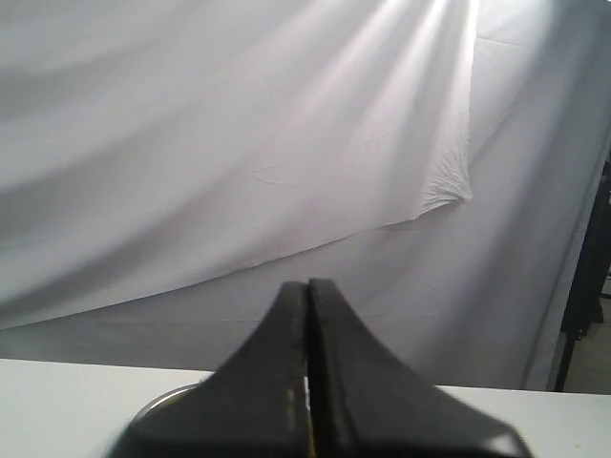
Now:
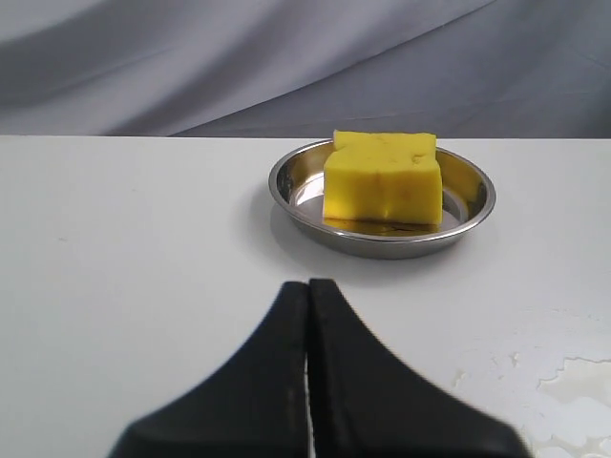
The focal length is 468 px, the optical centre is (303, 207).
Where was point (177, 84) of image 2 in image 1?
[47, 274]
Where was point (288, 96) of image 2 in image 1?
[165, 295]
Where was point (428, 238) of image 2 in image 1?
out of view
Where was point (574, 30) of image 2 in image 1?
[416, 264]
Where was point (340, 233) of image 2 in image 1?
out of view
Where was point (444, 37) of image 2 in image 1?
[314, 258]
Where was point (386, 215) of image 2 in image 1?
out of view
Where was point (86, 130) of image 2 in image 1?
out of view
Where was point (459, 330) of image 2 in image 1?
out of view
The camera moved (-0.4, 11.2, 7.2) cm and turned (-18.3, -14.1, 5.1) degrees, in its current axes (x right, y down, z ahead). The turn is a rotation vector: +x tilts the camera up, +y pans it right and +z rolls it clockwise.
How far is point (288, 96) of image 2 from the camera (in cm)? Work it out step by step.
In image 1: (165, 295)
Lens distortion: small
Corrected for the turn = (165, 295) rotated by (18.3, 14.1, -5.1) degrees = (287, 149)
Shift in y = 149 - 96 = 53 px
Pixels from centre = 149 - 207 = -58 px
Depth = (focal length · move down - pixels from centre · move ahead) / shift = (468 · 11.2 - (-58) · 7.2) / 53 = (5241.6 - (-417.6)) / 53 = 5659.2 / 53 = 106.8 cm
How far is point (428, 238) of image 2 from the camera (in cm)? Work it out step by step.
In image 1: out of view, so can't triangulate
Estimated depth ≈ 40.3 cm
